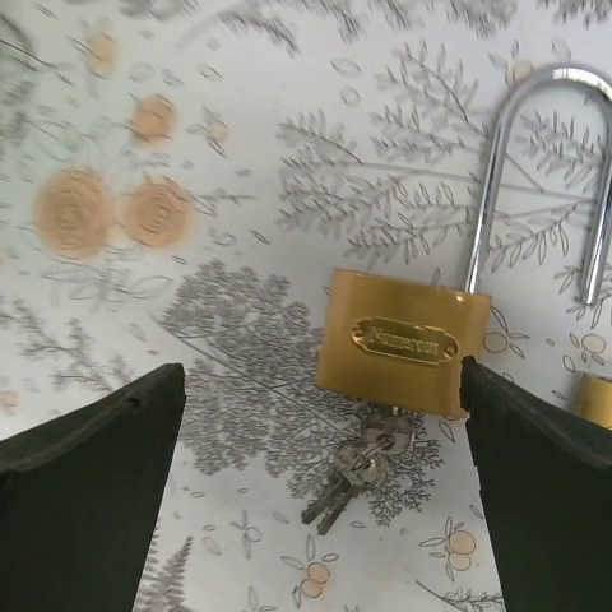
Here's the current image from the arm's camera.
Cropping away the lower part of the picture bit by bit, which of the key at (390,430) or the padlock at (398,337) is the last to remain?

the padlock

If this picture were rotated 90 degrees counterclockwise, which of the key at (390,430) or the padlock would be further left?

the padlock

